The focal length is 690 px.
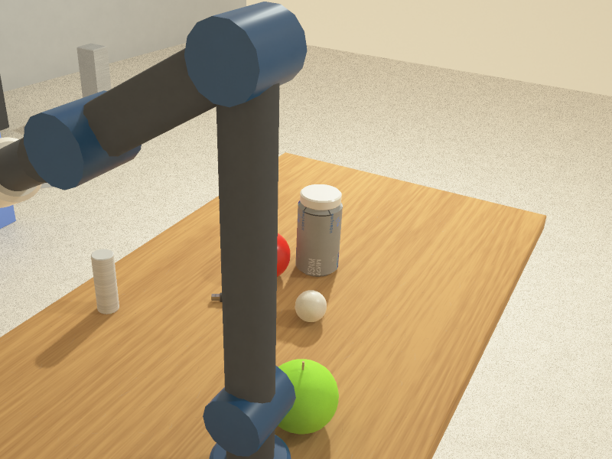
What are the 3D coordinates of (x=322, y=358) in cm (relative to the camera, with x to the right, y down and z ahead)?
(2.1, 16.2, 87.0)

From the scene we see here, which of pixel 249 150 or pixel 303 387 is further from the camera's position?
pixel 303 387

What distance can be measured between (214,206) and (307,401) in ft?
1.902

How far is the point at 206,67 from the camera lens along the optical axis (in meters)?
0.475

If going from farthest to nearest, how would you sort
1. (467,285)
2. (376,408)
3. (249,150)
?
(467,285) → (376,408) → (249,150)

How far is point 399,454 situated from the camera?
735mm

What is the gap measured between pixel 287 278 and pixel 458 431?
108.7cm

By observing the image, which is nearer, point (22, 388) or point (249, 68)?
point (249, 68)

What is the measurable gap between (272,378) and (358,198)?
69.7 cm

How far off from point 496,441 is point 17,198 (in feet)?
5.170

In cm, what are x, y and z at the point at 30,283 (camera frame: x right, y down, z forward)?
(-97.4, 19.1, 244.6)

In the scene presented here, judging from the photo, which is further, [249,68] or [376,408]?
[376,408]

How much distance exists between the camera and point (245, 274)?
55.4 centimetres

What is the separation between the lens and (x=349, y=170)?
1394 mm

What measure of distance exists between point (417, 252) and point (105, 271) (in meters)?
0.490

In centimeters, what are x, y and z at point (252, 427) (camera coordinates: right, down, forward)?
(-4.7, 17.4, 60.8)

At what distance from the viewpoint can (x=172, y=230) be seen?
45.05 inches

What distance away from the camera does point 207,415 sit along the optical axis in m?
0.632

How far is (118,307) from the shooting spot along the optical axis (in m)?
0.941

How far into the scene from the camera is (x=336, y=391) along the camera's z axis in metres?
0.741

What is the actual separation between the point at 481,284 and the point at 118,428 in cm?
56.3

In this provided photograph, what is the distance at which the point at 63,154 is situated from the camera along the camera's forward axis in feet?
1.696

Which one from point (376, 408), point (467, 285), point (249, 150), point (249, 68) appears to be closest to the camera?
point (249, 68)
